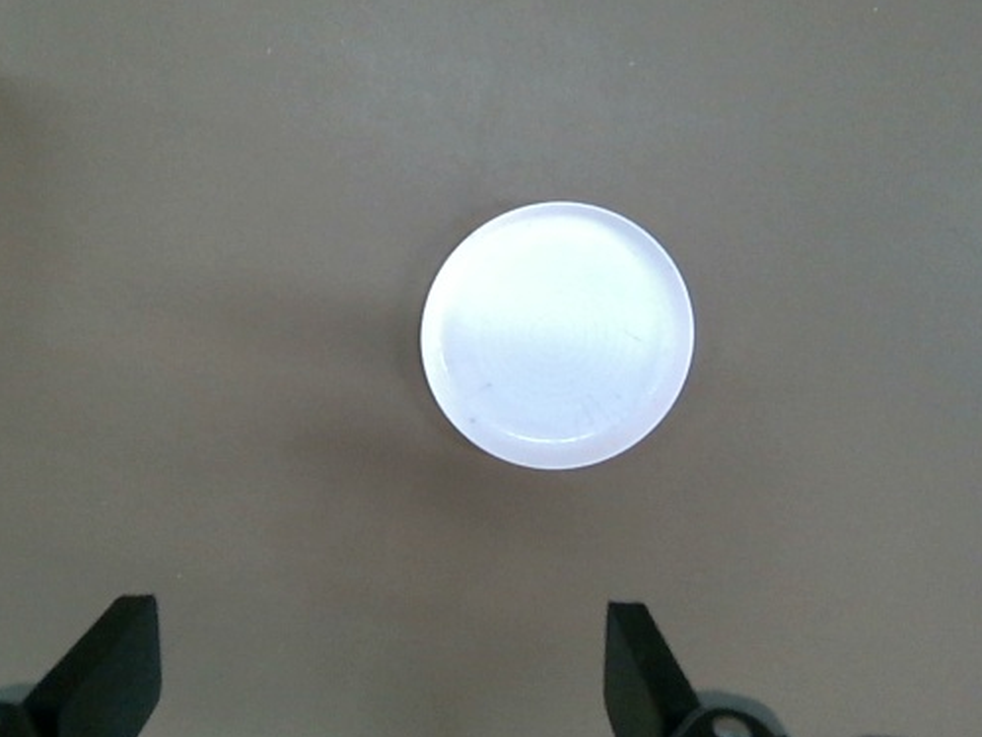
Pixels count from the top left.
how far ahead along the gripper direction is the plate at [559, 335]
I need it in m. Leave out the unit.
0.37
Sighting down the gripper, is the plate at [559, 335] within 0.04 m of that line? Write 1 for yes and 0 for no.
0
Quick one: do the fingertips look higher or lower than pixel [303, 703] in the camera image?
higher
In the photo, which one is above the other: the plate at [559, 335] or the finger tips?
the plate at [559, 335]
